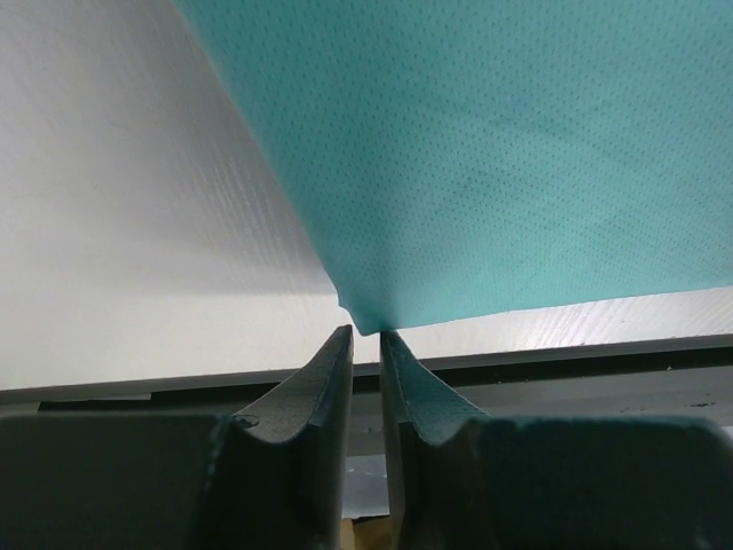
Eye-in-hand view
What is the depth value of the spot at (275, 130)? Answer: 3.2 inches from the camera.
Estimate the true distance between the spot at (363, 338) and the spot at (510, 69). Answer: Best guess: 5.4 inches.
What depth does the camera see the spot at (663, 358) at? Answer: Close to 9.3 inches.
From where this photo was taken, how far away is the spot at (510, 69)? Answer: It's 2.9 inches away.
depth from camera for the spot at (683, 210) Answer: The depth is 4.1 inches.
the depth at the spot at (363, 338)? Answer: Around 7.7 inches.
